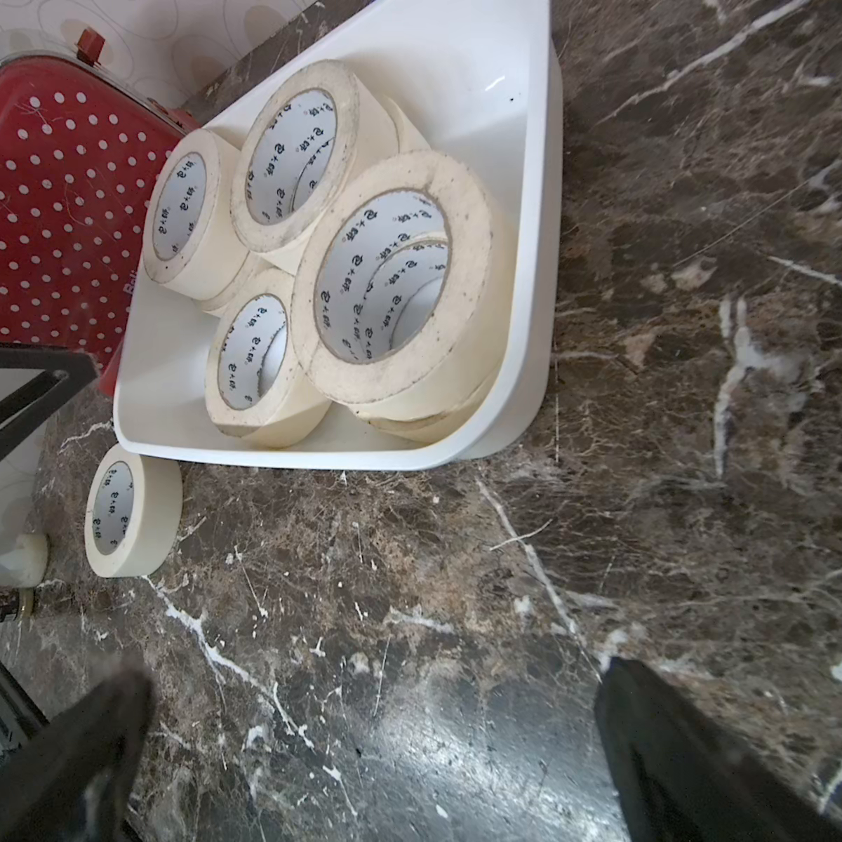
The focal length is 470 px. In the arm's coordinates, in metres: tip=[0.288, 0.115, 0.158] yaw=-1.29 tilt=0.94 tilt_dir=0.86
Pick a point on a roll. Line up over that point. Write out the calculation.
Roll: pixel (285, 170)
Going straight down, the gripper lands at: (585, 622)
Gap right in the image ≈ -0.152 m
Gap up in the image ≈ 0.266 m
Image right, in the arm's axes = (cos(yaw), sin(yaw)) = (cos(-1.29), sin(-1.29)) = (0.277, -0.961)
Image up, in the arm's axes = (-sin(yaw), cos(yaw)) = (0.961, 0.277)
Move = gap right × image right + gap up × image up = -0.152 × (0.277, -0.961) + 0.266 × (0.961, 0.277) = (0.214, 0.220) m
Target = tip + move = (0.288, 0.115) + (0.214, 0.220) = (0.502, 0.335) m
Length of the move = √(0.214² + 0.220²) = 0.307 m
Lined up before the move (within 0.02 m)? 0.307 ≥ 0.02, so no
